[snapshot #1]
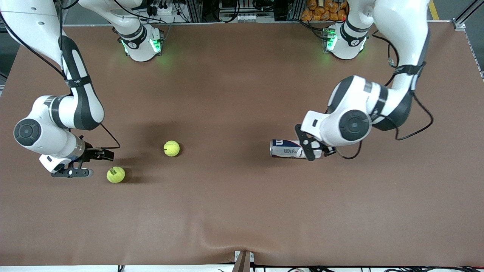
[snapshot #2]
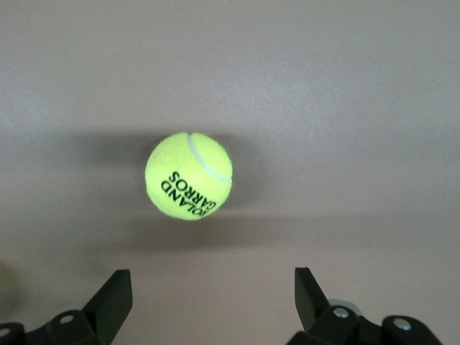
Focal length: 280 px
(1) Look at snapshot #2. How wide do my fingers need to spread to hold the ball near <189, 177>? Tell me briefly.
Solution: Somewhere near 3 inches.
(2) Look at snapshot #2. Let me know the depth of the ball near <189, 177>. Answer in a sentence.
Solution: Its depth is about 8 inches.
